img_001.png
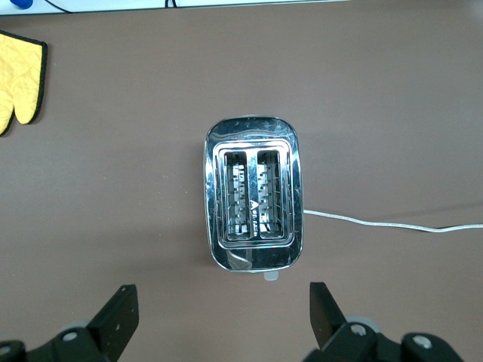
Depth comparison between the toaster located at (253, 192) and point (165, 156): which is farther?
point (165, 156)
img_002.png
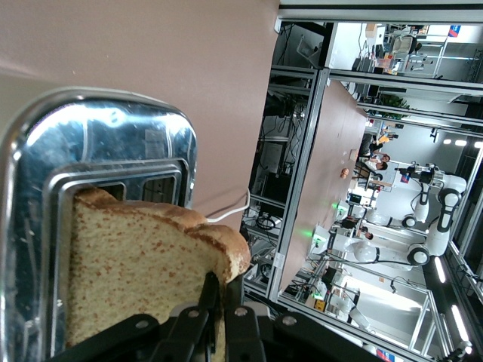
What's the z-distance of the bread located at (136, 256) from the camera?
6.1 inches
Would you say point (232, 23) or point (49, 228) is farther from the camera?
point (232, 23)
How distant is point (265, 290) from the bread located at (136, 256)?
61.2 inches
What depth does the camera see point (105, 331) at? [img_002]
4.1 inches
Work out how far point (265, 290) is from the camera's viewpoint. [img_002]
62.8 inches
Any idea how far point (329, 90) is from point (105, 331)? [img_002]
59.0 inches
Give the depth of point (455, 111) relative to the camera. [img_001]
25.2 inches
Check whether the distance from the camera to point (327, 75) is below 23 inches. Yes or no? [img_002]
no
